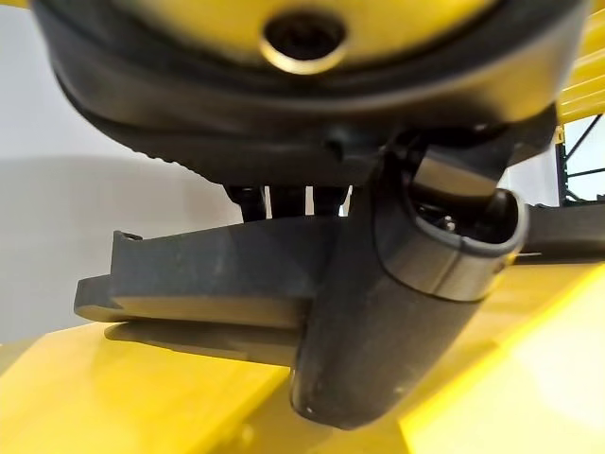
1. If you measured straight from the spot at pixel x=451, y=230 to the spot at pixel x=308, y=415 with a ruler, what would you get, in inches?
About 2.7in.
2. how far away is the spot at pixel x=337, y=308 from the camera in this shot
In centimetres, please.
About 7.4cm.
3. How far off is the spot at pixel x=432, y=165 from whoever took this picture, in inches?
About 2.3in.
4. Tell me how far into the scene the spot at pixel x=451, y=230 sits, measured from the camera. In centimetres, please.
About 6.1cm.
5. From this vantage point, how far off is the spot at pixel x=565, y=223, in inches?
About 5.0in.
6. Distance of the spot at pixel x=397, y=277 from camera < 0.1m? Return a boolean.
True
